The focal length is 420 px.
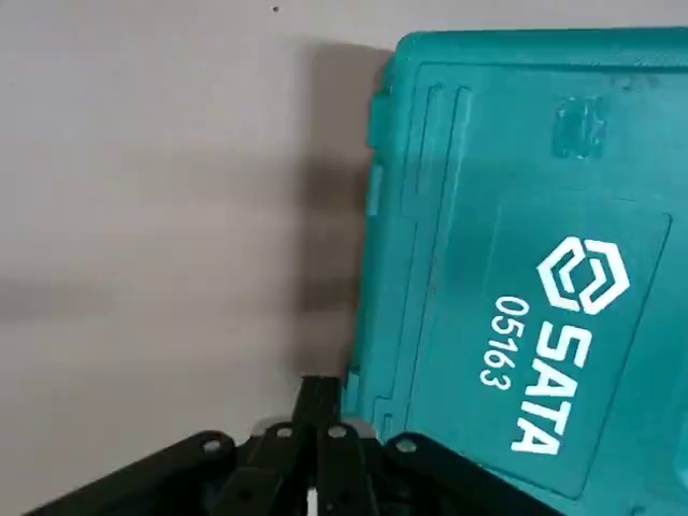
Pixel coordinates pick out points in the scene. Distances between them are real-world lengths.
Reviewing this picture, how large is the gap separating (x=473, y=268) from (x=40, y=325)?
26.6cm

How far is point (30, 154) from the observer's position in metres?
0.232

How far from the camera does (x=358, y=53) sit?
0.293 meters

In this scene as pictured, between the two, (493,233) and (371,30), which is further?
(371,30)

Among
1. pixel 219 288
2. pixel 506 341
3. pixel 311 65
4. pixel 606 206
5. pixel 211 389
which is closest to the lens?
pixel 606 206

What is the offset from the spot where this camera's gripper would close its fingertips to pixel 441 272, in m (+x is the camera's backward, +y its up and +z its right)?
(-0.075, 0.046, 0.061)

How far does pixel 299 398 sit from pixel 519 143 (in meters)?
0.158

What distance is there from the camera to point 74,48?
22.6 centimetres

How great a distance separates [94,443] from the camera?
298 millimetres

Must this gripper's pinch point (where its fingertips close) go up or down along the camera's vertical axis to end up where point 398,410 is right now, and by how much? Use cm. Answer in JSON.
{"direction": "down", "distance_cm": 4.0}

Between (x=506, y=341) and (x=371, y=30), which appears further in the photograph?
(x=371, y=30)

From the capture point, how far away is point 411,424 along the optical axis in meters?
0.257

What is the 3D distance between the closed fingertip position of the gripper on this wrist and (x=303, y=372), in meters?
0.207

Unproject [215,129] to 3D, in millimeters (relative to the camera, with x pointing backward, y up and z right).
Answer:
(-269, 87, -84)

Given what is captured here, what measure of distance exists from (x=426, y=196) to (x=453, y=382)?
0.362 ft

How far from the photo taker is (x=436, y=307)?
0.237 metres

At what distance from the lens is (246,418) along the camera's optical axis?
1.138 feet

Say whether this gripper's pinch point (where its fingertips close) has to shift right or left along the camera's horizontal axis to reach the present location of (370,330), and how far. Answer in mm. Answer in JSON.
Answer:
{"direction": "right", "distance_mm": 23}

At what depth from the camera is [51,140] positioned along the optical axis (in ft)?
0.766

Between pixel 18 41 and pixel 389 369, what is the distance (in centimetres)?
26.8

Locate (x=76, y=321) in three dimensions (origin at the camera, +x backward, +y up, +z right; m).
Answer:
(-0.269, -0.038, -0.175)

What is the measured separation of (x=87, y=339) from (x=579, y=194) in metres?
0.300

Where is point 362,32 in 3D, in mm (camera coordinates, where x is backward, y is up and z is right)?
(-290, 162, 12)

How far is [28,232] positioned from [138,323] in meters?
0.085

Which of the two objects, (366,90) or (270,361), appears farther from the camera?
(270,361)

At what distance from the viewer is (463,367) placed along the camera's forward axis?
9.51 inches

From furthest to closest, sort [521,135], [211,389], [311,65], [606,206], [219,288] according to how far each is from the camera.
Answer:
[211,389], [219,288], [311,65], [521,135], [606,206]
